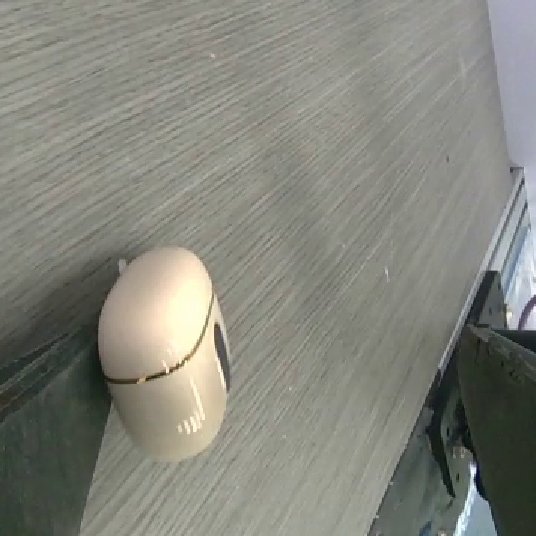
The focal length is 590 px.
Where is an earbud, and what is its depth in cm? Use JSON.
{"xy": [163, 345], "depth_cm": 12.4}
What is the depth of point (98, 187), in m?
0.156
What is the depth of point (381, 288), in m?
0.315
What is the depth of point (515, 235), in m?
0.617
